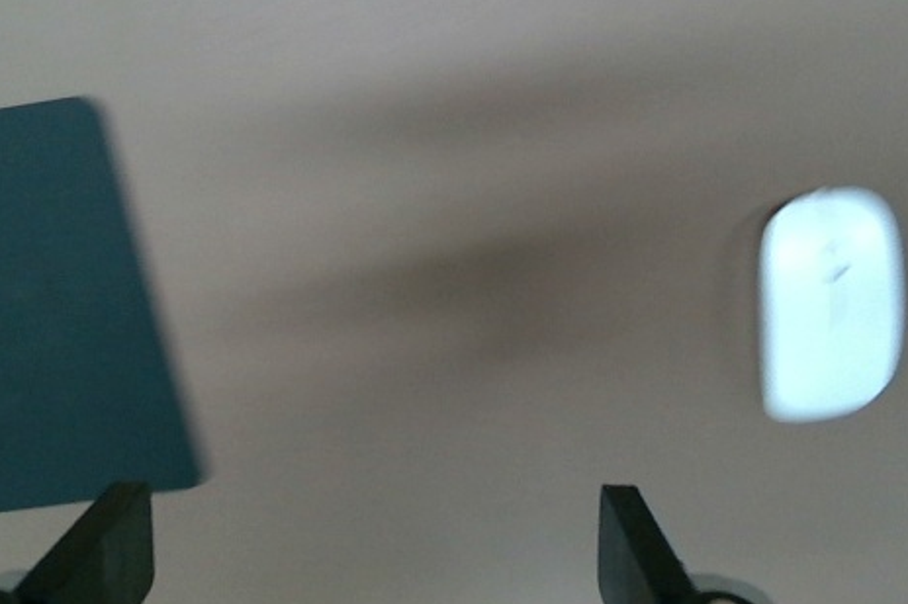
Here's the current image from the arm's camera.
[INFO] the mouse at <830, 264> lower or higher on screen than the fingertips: higher
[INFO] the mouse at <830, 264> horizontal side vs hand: right
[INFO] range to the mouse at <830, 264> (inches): 13.5
